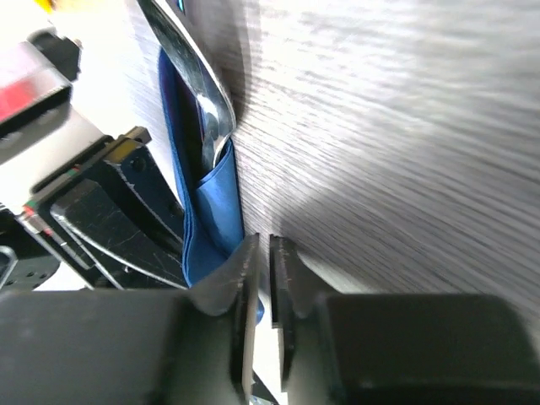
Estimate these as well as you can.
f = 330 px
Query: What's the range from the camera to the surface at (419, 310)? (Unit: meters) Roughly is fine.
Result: 0.03
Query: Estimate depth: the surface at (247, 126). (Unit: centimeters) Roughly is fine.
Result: 13
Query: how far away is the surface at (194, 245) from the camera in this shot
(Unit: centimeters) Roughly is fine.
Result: 17
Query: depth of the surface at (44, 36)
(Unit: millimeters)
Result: 130
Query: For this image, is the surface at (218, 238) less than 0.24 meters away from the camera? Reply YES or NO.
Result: YES
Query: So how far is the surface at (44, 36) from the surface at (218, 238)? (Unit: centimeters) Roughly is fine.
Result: 12
